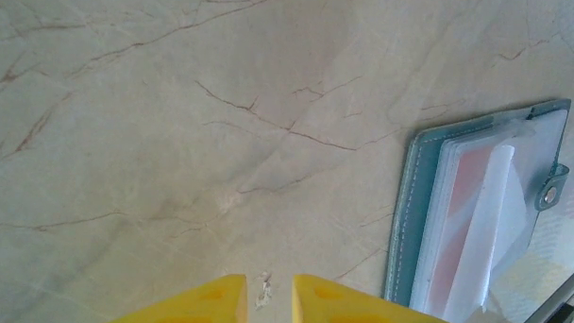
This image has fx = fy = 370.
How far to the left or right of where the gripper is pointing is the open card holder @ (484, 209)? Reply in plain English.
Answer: Compared with the fingertips, the open card holder @ (484, 209) sits off to the side by 3.8 inches to the right.
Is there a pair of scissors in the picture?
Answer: No, there isn't.
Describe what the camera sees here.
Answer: A pale, marble-patterned surface with brownish veins fills most of the view. On the right lies an open teal holder with stitched edges, clear plastic sleeves and a snap fastener, with something white sticking up from it. Two yellow gripper fingers show at the bottom edge.
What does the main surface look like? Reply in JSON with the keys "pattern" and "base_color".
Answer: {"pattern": "marble-like with brownish veins", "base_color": "greyish beige"}
